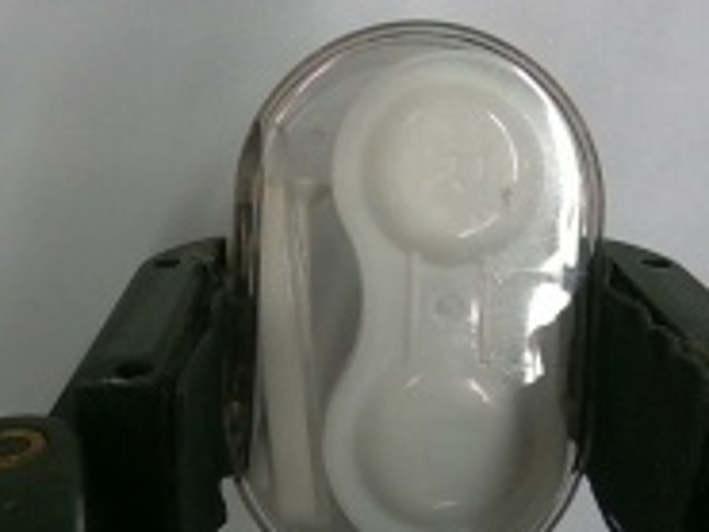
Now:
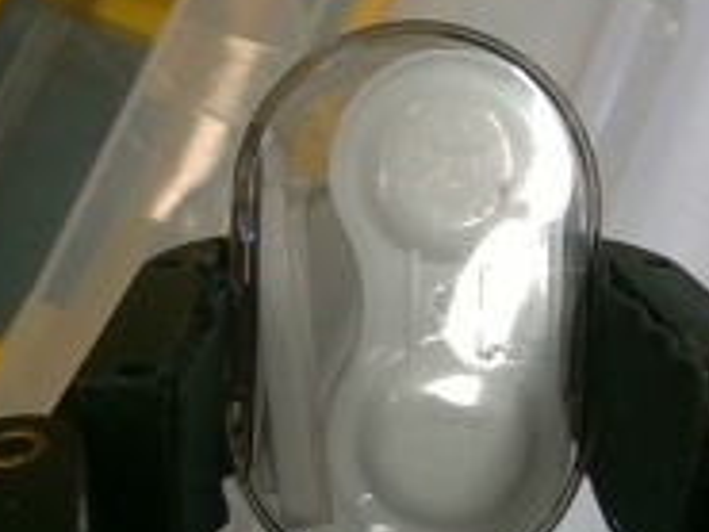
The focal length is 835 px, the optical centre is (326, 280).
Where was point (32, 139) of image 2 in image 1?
out of view
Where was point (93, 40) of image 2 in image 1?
out of view
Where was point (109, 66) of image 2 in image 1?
out of view
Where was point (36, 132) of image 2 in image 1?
out of view
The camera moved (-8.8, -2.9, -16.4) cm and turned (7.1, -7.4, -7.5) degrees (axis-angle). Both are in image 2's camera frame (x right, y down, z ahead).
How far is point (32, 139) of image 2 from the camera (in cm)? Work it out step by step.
Match in image 1: out of view, so can't triangulate
Depth by eye ≈ 22.7 cm
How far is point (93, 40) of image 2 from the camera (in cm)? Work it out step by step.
Match in image 1: out of view, so can't triangulate
Depth by eye ≈ 23.2 cm
